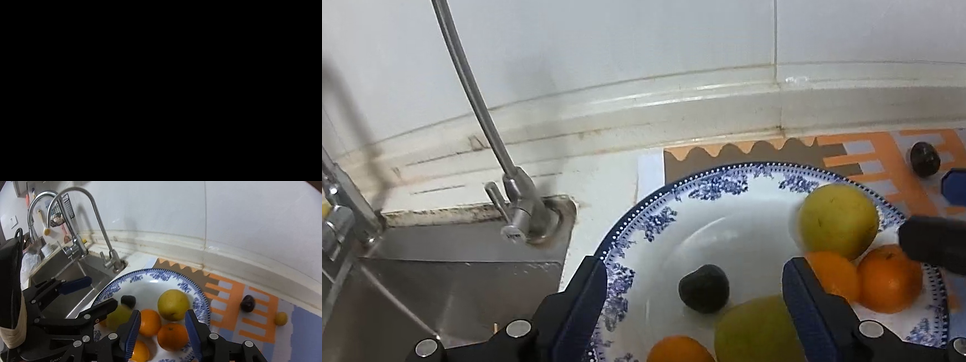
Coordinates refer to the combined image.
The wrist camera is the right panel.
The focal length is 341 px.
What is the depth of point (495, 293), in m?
0.225
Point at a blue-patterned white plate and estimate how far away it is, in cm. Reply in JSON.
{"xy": [698, 225], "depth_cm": 22.7}
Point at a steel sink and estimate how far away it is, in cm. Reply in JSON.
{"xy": [421, 298], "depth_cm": 22.1}
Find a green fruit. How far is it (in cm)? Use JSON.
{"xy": [756, 345], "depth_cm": 12.5}
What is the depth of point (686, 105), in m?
0.291
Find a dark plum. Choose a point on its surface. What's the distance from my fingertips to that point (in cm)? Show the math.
Where the fingertips would meet: at (693, 264), depth: about 13.1 cm
Dark plum: at (703, 287), depth: about 17.3 cm
Forward = object depth - fingertip depth = 17.3 - 13.1 = 4.2 cm
Right of the fingertips: about 0.5 cm
Down from the fingertips: about 2.4 cm
Total distance = sqrt(forward^2 + right^2 + down^2) = sqrt(4.2^2 + 0.5^2 + 2.4^2) = 4.9 cm
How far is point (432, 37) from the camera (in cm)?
23.1
